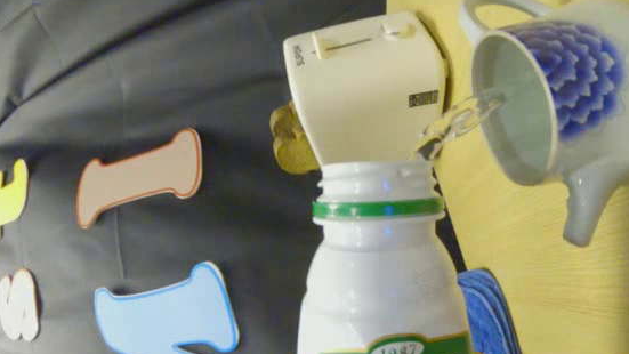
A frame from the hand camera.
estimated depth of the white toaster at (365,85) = 33.1 cm.
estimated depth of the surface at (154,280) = 54.0 cm.
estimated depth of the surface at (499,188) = 32.2 cm.
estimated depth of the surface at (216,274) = 52.0 cm.
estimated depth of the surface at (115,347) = 51.2 cm.
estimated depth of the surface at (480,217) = 39.5 cm.
